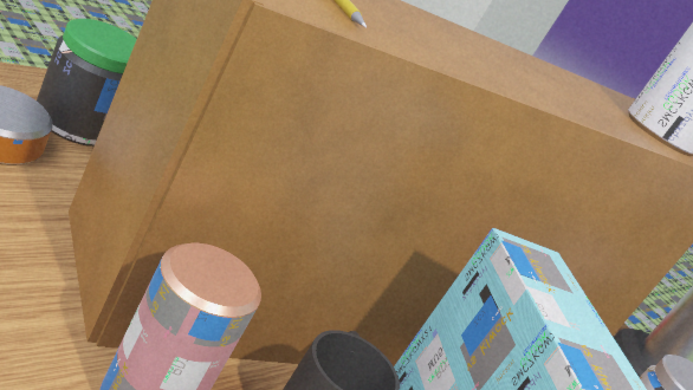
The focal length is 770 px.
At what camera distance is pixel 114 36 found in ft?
2.462

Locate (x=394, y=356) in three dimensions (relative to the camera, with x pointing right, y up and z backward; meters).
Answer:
(0.042, -0.142, -0.679)

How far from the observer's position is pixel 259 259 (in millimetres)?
551

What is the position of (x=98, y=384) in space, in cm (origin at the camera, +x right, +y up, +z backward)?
(-16.8, -12.8, -51.8)

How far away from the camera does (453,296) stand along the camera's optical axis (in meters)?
0.545

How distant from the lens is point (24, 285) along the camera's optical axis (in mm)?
560

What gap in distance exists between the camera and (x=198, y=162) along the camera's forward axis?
0.482m

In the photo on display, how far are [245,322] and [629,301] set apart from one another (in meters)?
0.452

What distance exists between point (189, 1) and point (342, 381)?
29.1 cm

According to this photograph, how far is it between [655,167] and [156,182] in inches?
16.21

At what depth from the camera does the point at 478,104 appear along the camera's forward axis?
537 millimetres

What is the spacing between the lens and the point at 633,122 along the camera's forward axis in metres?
0.704

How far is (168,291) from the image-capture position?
44.8 centimetres
